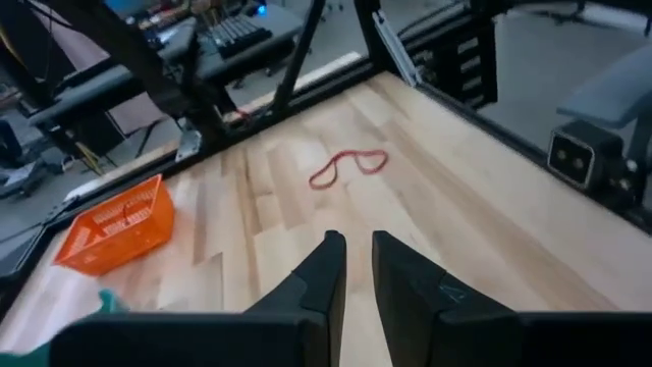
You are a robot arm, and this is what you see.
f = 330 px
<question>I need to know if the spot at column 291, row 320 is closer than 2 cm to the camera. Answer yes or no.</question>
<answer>no</answer>
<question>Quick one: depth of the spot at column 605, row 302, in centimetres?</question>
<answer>approx. 23 cm</answer>
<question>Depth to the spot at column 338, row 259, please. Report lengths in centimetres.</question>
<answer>approx. 8 cm</answer>
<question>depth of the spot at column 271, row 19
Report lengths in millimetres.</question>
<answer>approx. 1062 mm</answer>
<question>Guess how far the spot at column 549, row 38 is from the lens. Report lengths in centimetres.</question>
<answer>approx. 227 cm</answer>
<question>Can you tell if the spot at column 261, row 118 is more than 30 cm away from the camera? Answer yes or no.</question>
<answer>yes</answer>
